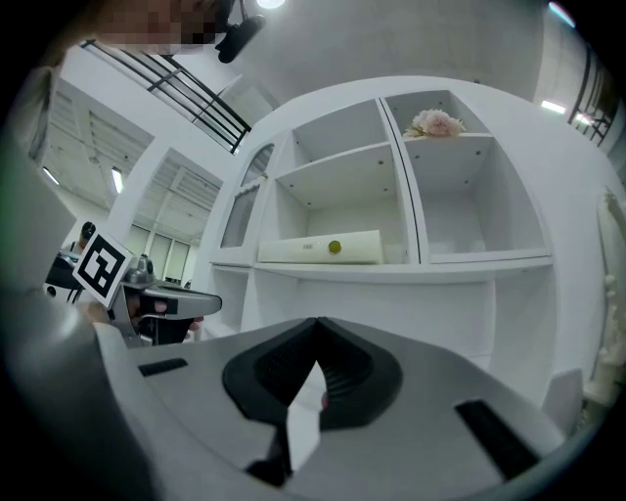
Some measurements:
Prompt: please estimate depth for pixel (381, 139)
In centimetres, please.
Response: 55.6cm

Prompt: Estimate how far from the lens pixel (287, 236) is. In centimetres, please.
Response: 54.0cm

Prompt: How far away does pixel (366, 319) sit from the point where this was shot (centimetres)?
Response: 43.2cm

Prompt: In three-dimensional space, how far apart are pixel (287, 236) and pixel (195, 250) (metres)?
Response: 6.743m

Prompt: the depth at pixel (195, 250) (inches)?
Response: 203.2in

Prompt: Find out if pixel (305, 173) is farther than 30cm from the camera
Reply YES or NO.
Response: YES

